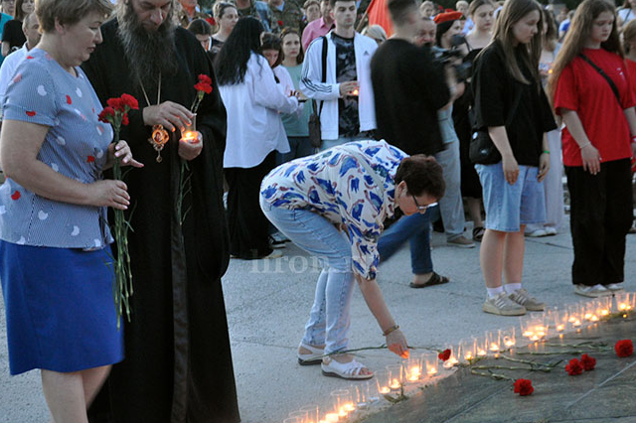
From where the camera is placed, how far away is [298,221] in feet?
16.9

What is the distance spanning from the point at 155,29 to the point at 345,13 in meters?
4.45

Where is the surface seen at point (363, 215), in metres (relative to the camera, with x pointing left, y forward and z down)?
(-0.23, 4.61, 0.02)

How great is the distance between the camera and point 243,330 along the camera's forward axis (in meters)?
6.41

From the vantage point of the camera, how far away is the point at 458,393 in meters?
4.75

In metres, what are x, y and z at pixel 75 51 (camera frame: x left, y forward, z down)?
(0.90, 3.42, -0.60)

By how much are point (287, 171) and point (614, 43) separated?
3078mm

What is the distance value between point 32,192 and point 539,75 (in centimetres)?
433

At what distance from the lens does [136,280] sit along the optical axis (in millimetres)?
4245

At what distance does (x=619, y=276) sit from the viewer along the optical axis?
22.9 feet

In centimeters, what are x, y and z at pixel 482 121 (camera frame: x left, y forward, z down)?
(-116, 651, -64)

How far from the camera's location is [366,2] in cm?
1403

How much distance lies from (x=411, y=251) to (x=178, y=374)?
11.5 feet

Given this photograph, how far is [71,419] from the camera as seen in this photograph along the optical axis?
11.7 feet

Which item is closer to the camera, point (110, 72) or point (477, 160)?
point (110, 72)

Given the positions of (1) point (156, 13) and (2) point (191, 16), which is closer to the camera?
(1) point (156, 13)

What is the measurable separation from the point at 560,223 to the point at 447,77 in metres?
3.65

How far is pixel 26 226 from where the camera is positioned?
342 cm

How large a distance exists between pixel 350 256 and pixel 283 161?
4479 millimetres

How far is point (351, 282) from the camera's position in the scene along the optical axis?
5.24m

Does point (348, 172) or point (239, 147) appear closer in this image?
point (348, 172)

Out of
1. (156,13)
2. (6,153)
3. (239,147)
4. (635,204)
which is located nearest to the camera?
(6,153)

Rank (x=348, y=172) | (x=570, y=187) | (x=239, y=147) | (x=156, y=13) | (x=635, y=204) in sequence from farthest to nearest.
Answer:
1. (x=635, y=204)
2. (x=239, y=147)
3. (x=570, y=187)
4. (x=348, y=172)
5. (x=156, y=13)
